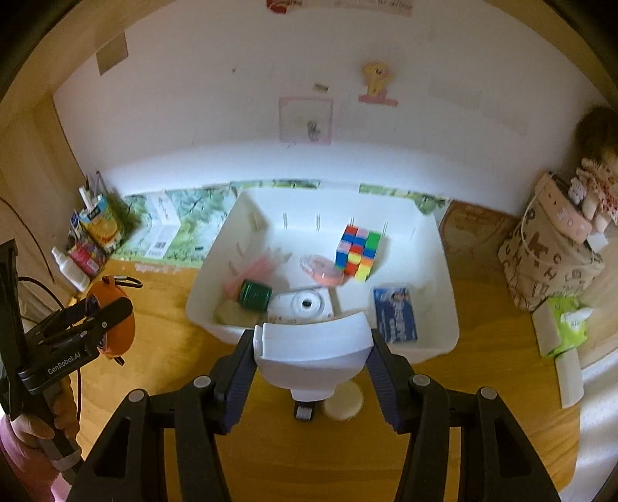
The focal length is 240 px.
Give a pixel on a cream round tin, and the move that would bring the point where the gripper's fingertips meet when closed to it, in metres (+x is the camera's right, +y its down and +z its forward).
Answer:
(344, 404), offset (0.036, 0.118, 0.119)

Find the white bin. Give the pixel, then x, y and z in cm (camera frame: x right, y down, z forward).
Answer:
(443, 270), at (16.7, -0.3, 27.2)

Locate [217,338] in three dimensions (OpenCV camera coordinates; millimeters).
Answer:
(-137, 94, 314)

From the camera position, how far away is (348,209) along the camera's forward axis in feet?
1.252

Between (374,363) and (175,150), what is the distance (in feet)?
1.370

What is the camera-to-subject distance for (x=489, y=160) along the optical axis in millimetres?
258

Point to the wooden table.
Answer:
[523, 412]

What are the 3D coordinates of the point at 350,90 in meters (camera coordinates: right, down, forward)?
(0.047, -0.225, 0.229)

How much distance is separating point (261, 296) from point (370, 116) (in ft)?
0.915

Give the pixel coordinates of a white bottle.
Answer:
(72, 270)

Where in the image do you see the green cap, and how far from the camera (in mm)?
[254,295], 306 mm

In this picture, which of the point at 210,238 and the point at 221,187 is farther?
the point at 210,238

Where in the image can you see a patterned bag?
(548, 255)

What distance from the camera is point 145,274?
0.385 metres

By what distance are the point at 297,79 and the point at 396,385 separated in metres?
0.321

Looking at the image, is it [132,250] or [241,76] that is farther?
[132,250]

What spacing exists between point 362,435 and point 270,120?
1.388 feet

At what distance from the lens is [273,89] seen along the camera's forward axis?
23.6 cm

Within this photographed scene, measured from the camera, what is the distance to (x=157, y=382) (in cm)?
26.9

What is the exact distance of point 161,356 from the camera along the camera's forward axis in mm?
294

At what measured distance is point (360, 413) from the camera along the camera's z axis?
252 millimetres

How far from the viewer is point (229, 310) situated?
320mm
